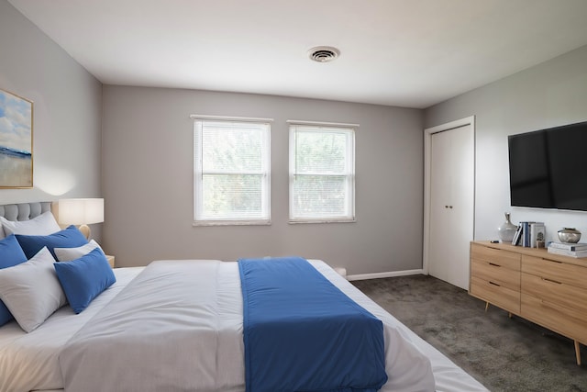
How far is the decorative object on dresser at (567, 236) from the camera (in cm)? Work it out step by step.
Edge pixels: (557, 234), (581, 236)
Physical span ≈ 20.4 cm
Span in the image = √((581 − 557)² + (236 − 234)²) = 24 px
Focal length ≈ 300 px
Distance = focal length × physical span / span in the image = 300 × 20.4 / 24 = 255.0 cm
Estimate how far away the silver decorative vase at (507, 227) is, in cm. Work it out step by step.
Edge pixels: (510, 213), (499, 241)
Physical span ≈ 31.8 cm
Span in the image = √((510 − 499)² + (241 − 213)²) = 30 px
Distance = focal length × physical span / span in the image = 300 × 31.8 / 30 = 318.0 cm
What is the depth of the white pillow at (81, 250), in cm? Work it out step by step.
Edge pixels: (55, 256), (100, 245)
Physical span ≈ 30.1 cm
Span in the image = √((100 − 55)² + (256 − 245)²) = 46 px
Distance = focal length × physical span / span in the image = 300 × 30.1 / 46 = 196.3 cm
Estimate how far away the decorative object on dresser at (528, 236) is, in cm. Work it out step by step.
Edge pixels: (512, 240), (545, 239)
Physical span ≈ 31.9 cm
Span in the image = √((545 − 512)² + (240 − 239)²) = 33 px
Distance = focal length × physical span / span in the image = 300 × 31.9 / 33 = 290.0 cm
